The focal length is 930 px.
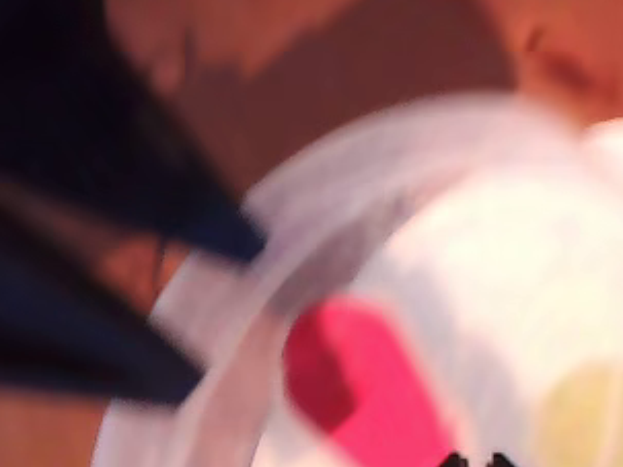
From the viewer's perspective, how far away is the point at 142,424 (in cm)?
32.0

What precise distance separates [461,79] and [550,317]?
117 mm

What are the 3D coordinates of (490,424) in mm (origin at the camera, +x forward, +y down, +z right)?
(240, 50, 46)

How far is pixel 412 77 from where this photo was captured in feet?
1.149

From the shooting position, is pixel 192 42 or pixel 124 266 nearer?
pixel 124 266

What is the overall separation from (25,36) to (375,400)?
0.105 metres

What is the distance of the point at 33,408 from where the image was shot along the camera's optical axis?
0.399 m

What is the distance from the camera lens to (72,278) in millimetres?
151

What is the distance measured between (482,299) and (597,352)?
0.131 ft

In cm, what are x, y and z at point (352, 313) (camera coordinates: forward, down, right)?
(20.6, 1.8, 0.9)

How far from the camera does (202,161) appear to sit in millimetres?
212

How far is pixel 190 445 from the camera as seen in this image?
30.0cm

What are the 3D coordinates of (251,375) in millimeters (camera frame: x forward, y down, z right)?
(299, 45, -19)

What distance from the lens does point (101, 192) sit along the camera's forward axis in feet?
0.710

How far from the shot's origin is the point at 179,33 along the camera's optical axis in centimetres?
48.6

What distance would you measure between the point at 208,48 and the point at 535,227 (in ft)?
0.803

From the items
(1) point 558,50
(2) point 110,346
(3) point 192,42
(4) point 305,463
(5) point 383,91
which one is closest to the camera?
(2) point 110,346

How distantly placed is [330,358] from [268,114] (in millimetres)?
210

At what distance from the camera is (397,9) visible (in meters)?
0.378

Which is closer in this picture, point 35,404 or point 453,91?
point 453,91

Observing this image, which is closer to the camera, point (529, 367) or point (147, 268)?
point (529, 367)

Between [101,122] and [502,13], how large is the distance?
0.577 ft

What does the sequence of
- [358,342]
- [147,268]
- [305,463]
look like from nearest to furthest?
[358,342] < [305,463] < [147,268]
